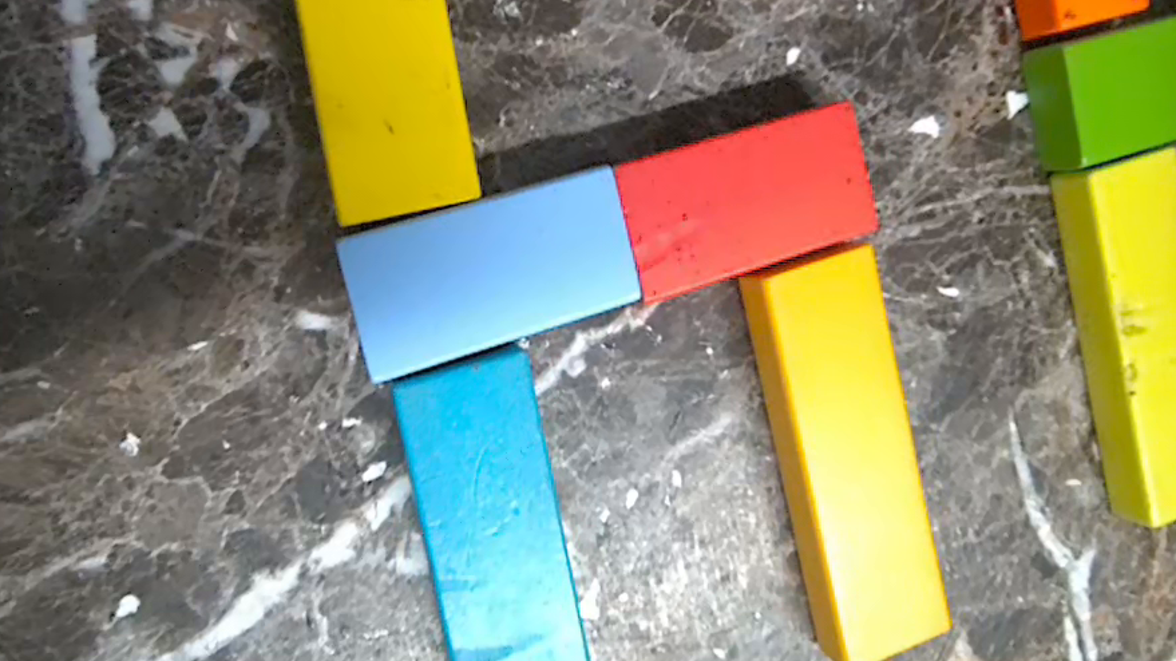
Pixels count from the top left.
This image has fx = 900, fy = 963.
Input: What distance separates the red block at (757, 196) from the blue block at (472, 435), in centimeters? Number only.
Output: 8.0
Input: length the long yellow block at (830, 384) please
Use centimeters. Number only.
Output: 9.1
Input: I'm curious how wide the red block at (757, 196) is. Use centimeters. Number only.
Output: 2.9
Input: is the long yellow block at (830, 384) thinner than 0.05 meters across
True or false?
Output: true
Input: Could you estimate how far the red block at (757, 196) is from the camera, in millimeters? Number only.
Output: 203
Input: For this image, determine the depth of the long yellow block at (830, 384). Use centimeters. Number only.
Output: 20.8
